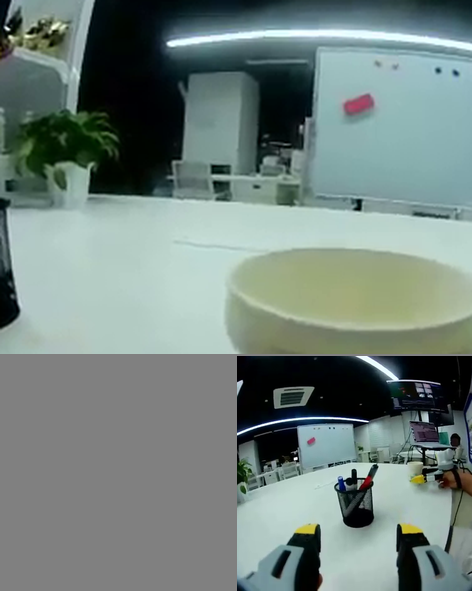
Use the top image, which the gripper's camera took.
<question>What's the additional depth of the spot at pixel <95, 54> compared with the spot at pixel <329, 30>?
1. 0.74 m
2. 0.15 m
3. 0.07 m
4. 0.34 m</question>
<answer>1</answer>
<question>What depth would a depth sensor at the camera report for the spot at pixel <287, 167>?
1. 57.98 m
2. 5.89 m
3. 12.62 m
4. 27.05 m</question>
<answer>2</answer>
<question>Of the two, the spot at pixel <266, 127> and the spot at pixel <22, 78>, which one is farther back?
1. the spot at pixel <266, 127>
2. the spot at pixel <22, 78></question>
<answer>1</answer>
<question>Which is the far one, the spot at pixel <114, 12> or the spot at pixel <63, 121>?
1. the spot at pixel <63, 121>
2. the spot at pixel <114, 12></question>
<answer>2</answer>
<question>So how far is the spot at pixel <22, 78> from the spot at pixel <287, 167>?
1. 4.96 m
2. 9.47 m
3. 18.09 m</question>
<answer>1</answer>
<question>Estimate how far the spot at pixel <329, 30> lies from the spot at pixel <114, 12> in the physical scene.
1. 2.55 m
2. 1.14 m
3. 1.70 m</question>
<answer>1</answer>
